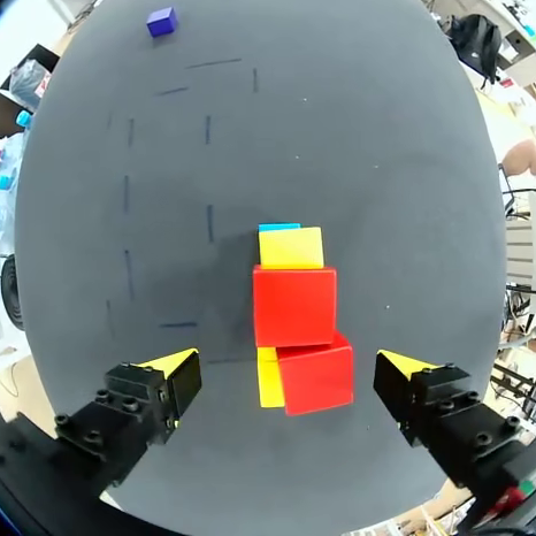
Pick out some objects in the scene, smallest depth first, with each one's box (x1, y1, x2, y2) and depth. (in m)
red cube: [253, 266, 336, 347]; 0.089 m
red cube: [277, 332, 353, 415]; 0.091 m
yellow cube: [259, 228, 324, 269]; 0.117 m
yellow cube: [258, 347, 284, 408]; 0.119 m

